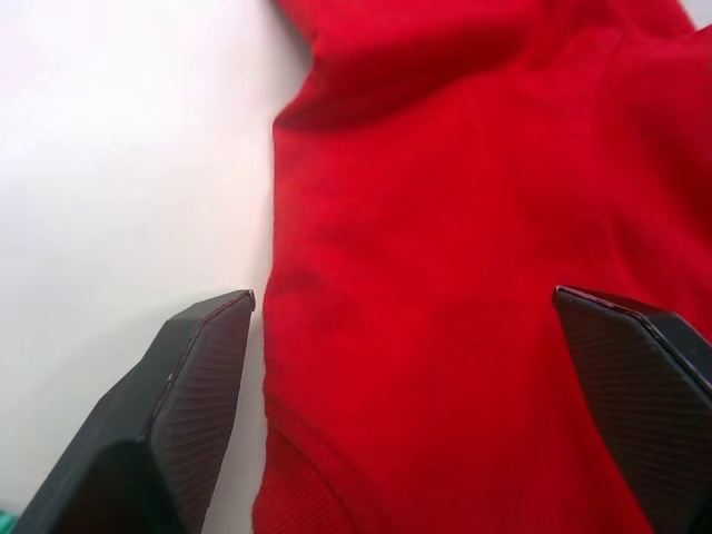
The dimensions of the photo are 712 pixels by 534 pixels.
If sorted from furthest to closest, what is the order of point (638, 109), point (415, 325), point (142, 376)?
point (638, 109)
point (415, 325)
point (142, 376)

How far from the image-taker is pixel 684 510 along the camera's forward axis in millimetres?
61

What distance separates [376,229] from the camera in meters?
0.111

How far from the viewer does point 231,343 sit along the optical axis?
8.1 centimetres

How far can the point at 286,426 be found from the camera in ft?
0.275

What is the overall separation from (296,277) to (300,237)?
0.010 m

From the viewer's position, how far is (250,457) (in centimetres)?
8.4

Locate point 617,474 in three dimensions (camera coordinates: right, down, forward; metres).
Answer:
(0.049, 0.039, 0.081)

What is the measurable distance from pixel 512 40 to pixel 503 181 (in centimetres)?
5.4

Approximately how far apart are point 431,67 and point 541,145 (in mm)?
41

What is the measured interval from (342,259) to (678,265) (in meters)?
0.094

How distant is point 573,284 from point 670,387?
0.180 feet

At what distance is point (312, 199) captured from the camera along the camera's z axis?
0.361 feet

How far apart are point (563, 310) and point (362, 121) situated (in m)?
0.074

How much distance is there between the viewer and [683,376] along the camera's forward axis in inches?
2.41

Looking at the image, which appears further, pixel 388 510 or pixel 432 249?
pixel 432 249

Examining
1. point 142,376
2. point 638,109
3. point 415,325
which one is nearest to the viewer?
point 142,376

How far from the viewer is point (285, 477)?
0.267 feet

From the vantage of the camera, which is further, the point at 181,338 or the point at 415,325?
the point at 415,325

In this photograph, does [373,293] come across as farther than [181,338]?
Yes

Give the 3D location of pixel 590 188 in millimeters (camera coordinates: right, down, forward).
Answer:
(69, -23, 127)

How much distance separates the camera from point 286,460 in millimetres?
82

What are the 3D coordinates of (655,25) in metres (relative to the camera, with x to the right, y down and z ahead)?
(0.112, -0.089, 0.160)
